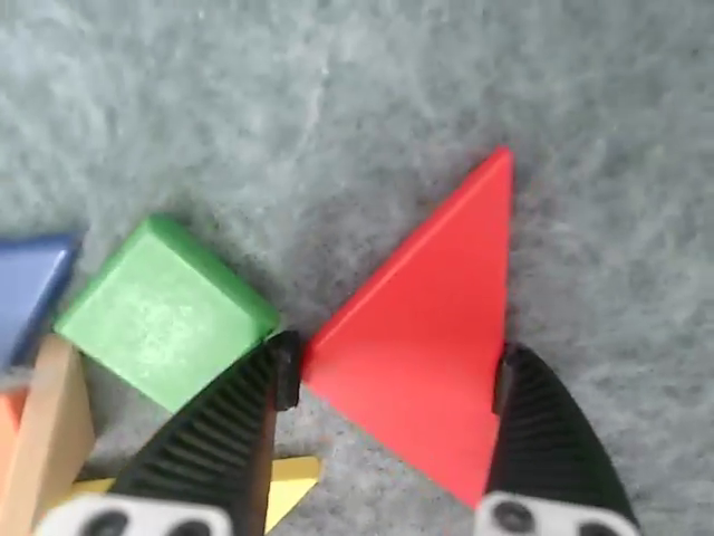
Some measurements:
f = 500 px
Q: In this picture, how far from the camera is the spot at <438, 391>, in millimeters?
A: 116
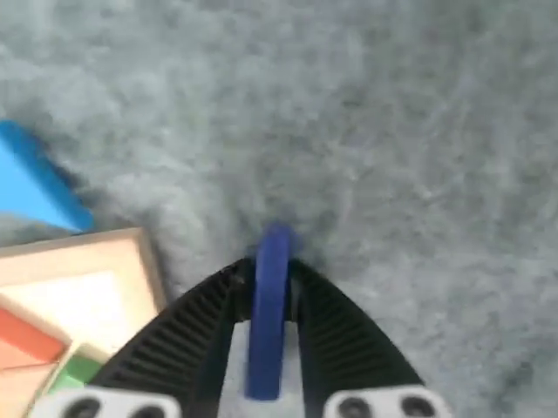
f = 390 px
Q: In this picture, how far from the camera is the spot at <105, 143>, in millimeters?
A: 110
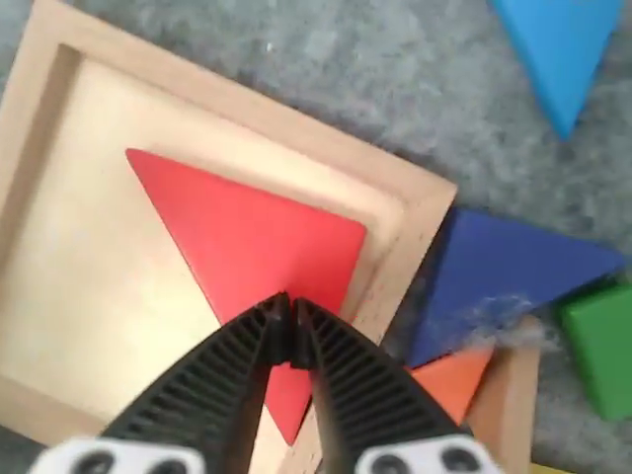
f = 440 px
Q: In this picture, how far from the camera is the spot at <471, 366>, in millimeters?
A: 123
